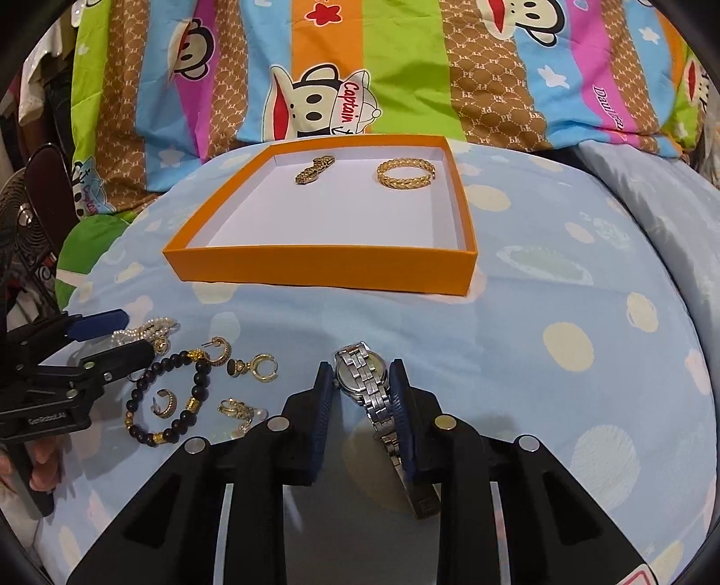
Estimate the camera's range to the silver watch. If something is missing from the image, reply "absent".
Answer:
12.3 cm.
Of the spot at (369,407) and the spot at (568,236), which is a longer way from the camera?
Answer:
The spot at (568,236).
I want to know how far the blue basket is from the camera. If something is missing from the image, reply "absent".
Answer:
absent
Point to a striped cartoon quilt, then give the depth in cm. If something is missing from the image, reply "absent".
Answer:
(405,67), 33.9 cm
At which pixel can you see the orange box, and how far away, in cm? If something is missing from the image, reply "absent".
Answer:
(315,265), 15.2 cm
